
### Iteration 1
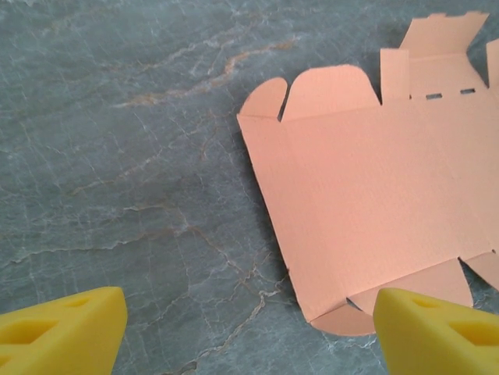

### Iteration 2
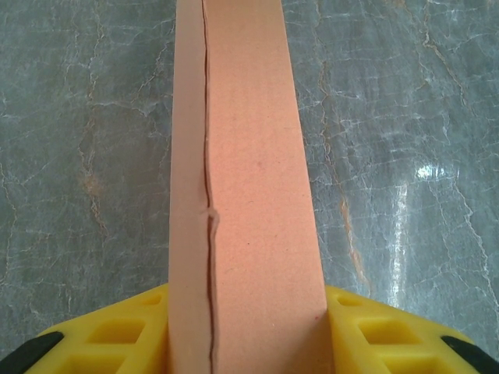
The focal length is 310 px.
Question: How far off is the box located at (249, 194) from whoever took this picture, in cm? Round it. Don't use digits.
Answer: Eight centimetres.

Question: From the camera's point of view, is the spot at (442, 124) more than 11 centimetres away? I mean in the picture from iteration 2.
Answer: Yes.

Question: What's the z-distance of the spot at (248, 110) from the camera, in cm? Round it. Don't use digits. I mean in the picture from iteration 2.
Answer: Nine centimetres.

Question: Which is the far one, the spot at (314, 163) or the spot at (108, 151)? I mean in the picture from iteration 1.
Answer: The spot at (314, 163).

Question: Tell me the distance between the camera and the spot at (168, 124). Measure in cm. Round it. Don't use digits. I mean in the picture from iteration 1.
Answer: Twenty-three centimetres.

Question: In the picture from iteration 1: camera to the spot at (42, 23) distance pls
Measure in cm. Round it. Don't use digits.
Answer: Twenty-three centimetres.

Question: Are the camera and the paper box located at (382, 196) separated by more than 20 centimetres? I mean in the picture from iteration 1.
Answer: Yes.

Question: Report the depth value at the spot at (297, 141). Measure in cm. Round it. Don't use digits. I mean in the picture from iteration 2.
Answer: Nine centimetres.

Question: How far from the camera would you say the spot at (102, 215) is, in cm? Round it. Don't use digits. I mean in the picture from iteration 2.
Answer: Twenty centimetres.

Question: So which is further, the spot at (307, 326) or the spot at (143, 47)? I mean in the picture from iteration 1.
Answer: The spot at (143, 47).

